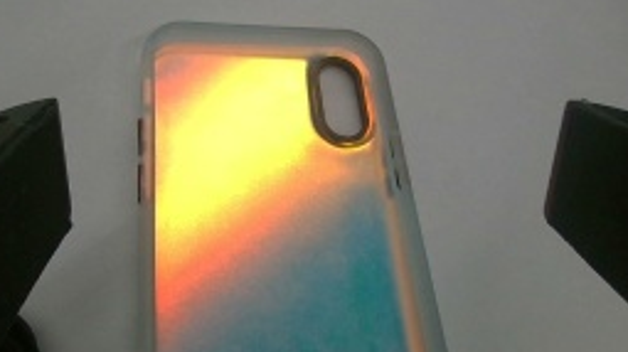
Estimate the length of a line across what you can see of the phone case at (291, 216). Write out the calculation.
Actual span ~ 7.9 cm
Edges: (144, 216), (417, 216)
Apparent span = 417 - 144 = 273 px
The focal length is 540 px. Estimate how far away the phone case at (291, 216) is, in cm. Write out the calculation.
Depth = focal length * actual span / apparent span = 540 * 7.9 / 273 = 15.6 cm
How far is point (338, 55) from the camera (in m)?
0.179
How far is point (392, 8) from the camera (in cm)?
19.4
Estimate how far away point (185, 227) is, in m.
0.141
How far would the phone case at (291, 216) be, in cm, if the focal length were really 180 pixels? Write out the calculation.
Depth = focal length * actual span / apparent span = 180 * 7.9 / 273 = 5.2 cm
